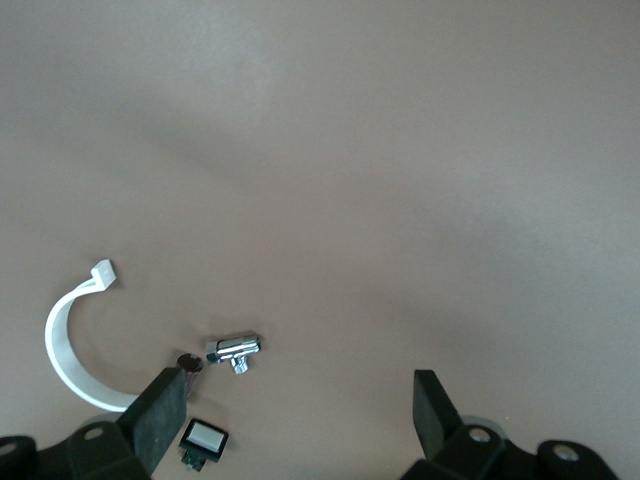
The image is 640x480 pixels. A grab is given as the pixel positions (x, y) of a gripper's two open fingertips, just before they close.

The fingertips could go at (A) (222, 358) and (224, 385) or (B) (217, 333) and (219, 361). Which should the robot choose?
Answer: B

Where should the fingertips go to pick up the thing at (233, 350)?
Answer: [[231, 330], [242, 375]]

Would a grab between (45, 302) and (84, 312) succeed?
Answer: Yes

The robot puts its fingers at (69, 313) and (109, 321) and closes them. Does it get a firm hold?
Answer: No

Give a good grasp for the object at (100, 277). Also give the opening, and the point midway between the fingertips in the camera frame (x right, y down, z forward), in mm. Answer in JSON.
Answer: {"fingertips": [[37, 338], [86, 341]], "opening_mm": 58, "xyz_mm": [-301, 110, 441]}

